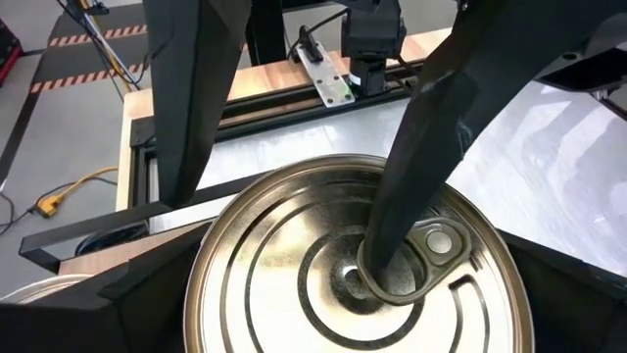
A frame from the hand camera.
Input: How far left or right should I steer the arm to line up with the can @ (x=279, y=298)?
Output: 0.020 m to the left
